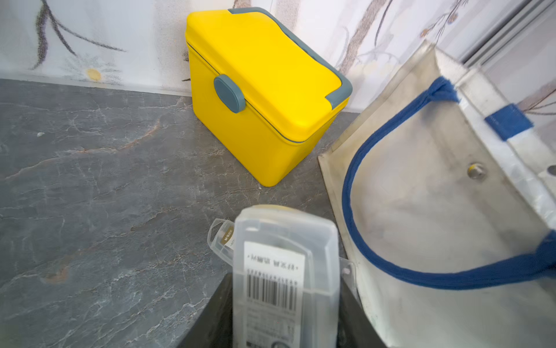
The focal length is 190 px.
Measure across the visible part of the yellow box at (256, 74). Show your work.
Physical size ≈ 18.9 cm
Edge pixels: (210, 130), (292, 33)
Apparent size = √((292 − 210)² + (130 − 33)²) = 127 px
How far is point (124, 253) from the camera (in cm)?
22.4
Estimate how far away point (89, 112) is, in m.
0.29
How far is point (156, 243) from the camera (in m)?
0.24
